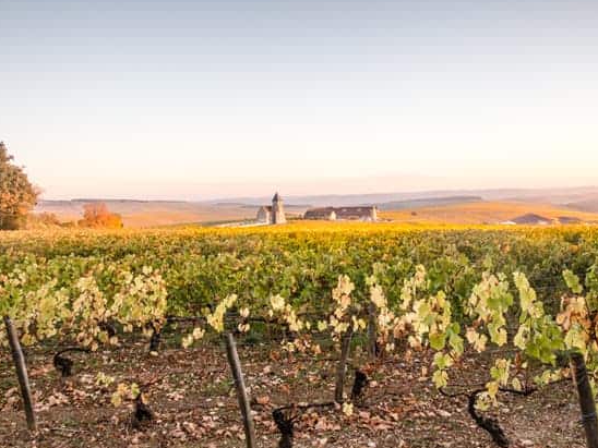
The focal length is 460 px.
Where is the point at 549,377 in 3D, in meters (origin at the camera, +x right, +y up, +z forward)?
(2.88, -1.77, 5.20)

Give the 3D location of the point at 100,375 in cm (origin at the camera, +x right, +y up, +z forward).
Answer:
(-275, -211, 639)

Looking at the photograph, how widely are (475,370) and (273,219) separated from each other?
66.0m

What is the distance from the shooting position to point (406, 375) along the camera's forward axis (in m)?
8.17

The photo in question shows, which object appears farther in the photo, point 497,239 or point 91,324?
point 497,239

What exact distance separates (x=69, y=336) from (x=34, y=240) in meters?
14.4

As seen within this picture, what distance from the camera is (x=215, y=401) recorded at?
281 inches

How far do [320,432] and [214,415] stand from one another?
1617 millimetres

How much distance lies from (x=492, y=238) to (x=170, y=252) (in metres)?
15.0

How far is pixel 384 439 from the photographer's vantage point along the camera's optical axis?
5.87m

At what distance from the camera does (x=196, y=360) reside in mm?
9093

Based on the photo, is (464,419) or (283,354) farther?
(283,354)

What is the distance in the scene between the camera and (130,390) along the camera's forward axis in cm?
622

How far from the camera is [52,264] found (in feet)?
38.2

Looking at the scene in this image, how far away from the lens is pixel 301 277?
10538mm

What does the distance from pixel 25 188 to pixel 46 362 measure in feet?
166

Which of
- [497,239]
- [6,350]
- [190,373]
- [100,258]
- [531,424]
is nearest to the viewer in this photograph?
[531,424]

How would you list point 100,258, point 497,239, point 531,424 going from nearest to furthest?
point 531,424 < point 100,258 < point 497,239

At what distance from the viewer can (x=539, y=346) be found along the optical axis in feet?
12.4

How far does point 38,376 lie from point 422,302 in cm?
742

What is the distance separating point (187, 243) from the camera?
1975cm

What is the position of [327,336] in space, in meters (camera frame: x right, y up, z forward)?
(0.67, -2.58, 10.48)

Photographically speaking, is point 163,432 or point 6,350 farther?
point 6,350
